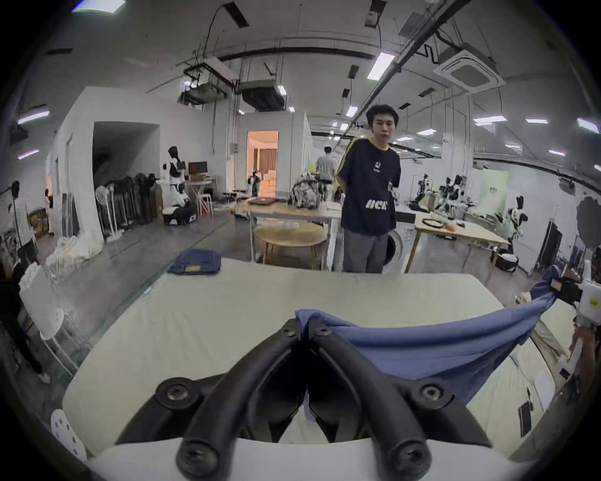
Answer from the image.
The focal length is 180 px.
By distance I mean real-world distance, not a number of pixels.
point (239, 101)–point (378, 153) distance - 6.1 m
measured depth of point (397, 231) - 1.3 m
farther from camera (point (183, 274) vs point (273, 260)) - Point (273, 260)
closer to camera (point (195, 188) vs point (378, 153)) - Point (378, 153)
point (183, 274) ↔ point (397, 231) distance - 1.5 m
closer to viewer point (239, 101) vs point (358, 260) - Point (358, 260)
Distance (point (273, 260), point (358, 260)) - 1.2 m
